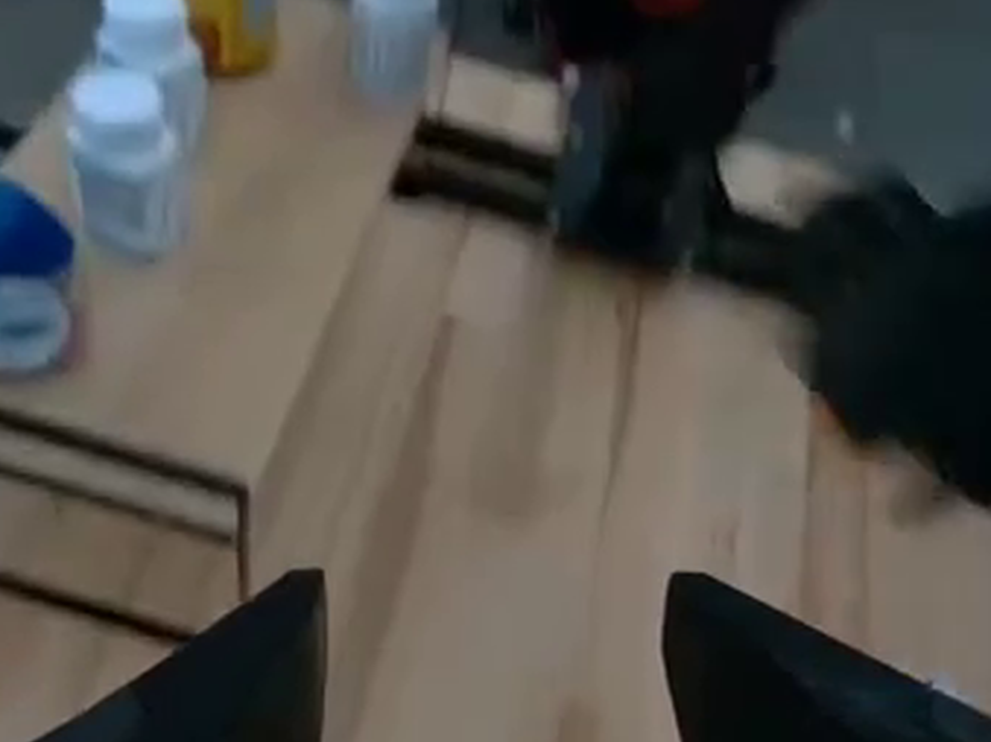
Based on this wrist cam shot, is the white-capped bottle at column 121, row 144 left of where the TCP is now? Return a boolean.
True
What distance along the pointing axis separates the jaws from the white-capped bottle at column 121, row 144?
Around 35.3cm.
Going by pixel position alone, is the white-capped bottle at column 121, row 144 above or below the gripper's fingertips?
Above.
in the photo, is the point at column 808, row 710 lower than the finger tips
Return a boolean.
True.
